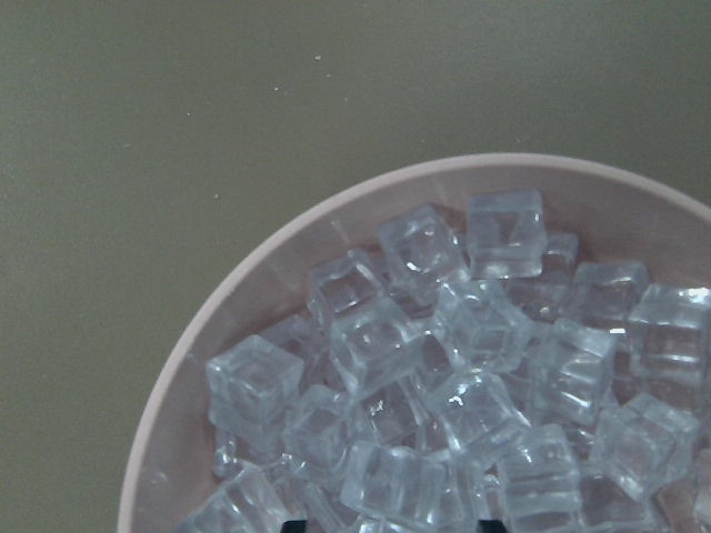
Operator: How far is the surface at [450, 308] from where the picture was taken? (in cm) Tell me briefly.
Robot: Approximately 16 cm.
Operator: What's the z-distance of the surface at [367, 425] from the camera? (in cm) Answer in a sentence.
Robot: The surface at [367, 425] sits about 17 cm away.
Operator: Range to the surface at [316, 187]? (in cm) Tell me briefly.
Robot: 24 cm.
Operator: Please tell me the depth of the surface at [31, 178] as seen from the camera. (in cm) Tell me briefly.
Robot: About 24 cm from the camera.
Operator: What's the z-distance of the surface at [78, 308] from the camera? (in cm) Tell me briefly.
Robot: About 23 cm from the camera.
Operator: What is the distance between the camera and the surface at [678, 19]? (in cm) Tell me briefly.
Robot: About 25 cm from the camera.
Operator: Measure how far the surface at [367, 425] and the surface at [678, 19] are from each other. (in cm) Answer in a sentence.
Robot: My estimate is 25 cm.
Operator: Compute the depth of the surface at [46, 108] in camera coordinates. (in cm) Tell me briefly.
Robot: Depth: 25 cm.
